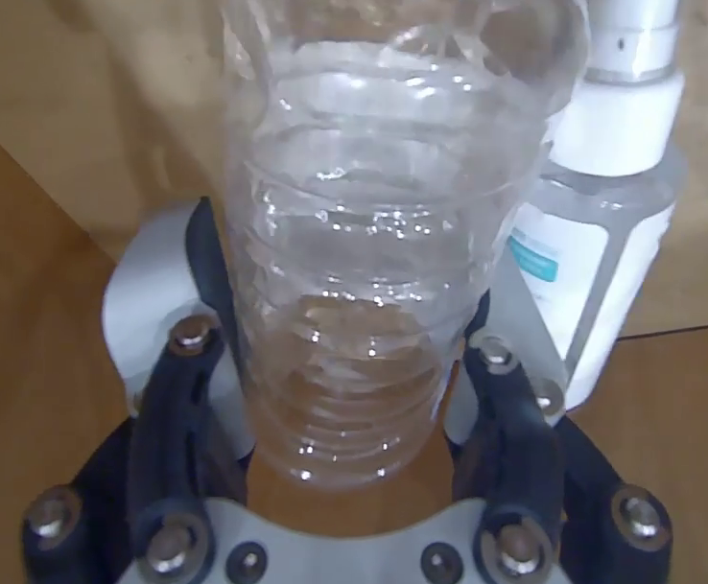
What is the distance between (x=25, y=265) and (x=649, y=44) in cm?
20.1

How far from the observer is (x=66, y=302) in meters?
0.18

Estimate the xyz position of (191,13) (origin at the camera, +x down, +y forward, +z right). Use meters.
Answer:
(-0.070, 0.107, -0.041)

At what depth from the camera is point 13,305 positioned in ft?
0.52

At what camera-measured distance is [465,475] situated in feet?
0.29

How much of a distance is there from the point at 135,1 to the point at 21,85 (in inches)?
2.08

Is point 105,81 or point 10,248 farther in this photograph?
point 10,248

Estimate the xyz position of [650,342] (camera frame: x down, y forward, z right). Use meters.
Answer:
(0.019, 0.167, 0.108)

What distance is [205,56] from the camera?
0.378 ft

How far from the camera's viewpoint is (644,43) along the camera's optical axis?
0.09m

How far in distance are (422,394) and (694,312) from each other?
11.7 cm

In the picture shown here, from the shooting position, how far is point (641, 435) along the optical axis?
0.15 meters

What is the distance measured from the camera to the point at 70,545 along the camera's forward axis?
68 millimetres

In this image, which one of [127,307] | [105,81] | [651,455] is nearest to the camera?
[127,307]

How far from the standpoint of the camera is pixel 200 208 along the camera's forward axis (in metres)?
0.12

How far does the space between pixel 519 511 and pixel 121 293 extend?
88 millimetres

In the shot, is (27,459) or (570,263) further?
(27,459)

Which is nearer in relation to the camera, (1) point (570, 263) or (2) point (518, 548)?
(2) point (518, 548)

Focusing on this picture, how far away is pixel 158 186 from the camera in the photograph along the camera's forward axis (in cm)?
14.9

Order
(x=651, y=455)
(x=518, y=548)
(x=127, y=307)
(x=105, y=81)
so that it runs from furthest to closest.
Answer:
1. (x=651, y=455)
2. (x=105, y=81)
3. (x=127, y=307)
4. (x=518, y=548)

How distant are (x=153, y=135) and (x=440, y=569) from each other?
13.2 centimetres

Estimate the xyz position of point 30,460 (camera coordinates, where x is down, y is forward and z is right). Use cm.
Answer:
(5.7, 15.3, -10.8)
